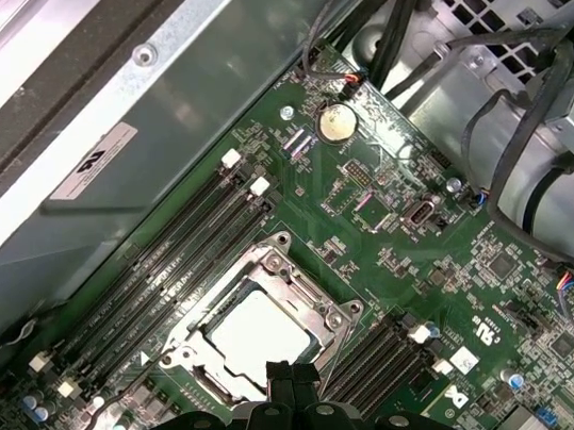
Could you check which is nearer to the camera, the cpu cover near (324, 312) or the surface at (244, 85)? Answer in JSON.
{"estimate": "surface at (244, 85)"}
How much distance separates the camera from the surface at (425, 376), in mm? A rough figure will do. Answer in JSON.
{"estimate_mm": 239}
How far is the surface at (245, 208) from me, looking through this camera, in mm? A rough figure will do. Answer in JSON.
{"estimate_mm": 229}
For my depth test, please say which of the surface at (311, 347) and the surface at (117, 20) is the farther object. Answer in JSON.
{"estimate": "surface at (311, 347)"}
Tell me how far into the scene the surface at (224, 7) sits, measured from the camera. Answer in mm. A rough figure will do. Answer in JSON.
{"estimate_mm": 84}
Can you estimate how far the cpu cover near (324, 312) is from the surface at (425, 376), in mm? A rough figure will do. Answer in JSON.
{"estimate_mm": 69}
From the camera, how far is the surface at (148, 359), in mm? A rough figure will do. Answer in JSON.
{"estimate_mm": 232}
